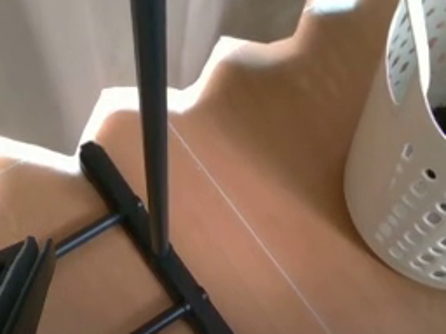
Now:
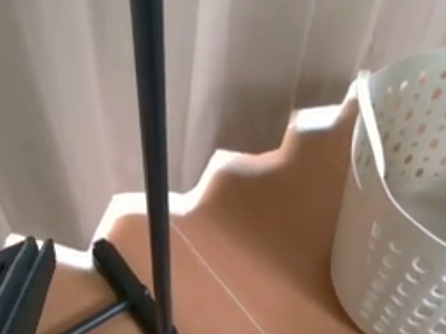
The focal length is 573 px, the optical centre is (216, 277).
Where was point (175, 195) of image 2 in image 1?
[173, 90]
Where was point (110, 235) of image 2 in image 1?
[99, 137]
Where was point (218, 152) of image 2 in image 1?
[223, 39]
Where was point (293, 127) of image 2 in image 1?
[310, 10]
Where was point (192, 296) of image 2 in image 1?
[191, 209]
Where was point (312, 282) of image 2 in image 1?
[322, 193]
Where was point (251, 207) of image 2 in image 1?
[259, 107]
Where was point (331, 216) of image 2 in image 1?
[348, 119]
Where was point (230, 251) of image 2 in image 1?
[234, 158]
